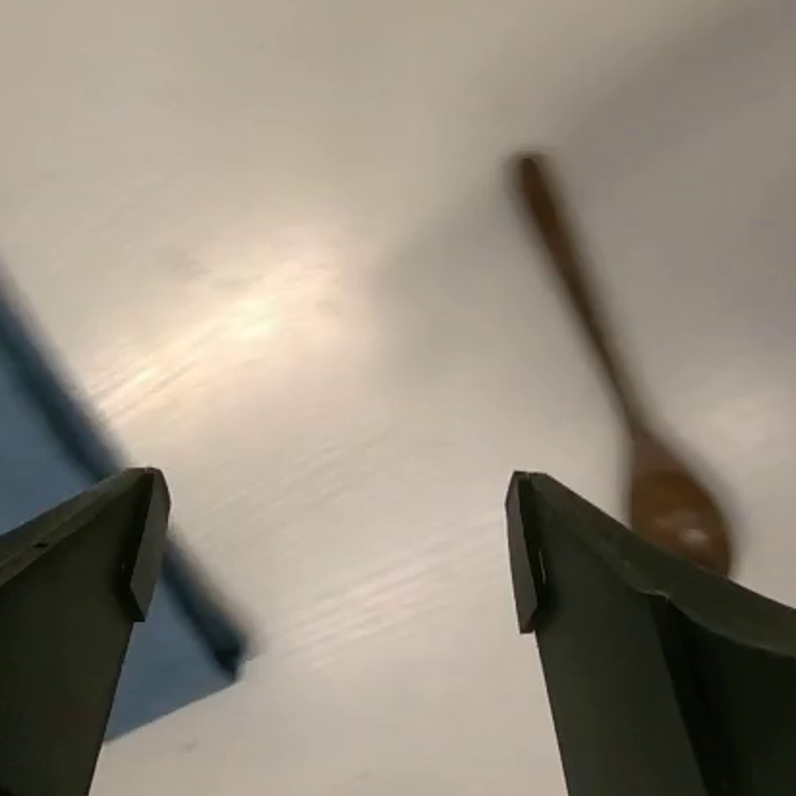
- How far do I shift left or right to line up with the small brown wooden spoon at column 675, row 512, in inches? Tell me briefly.
- Estimate: 4.5 inches right.
- How far in front of the end effector tip, along its axis, is the small brown wooden spoon at column 675, row 512, in inches? Tell me briefly.
- Roughly 2.2 inches ahead of the tips.
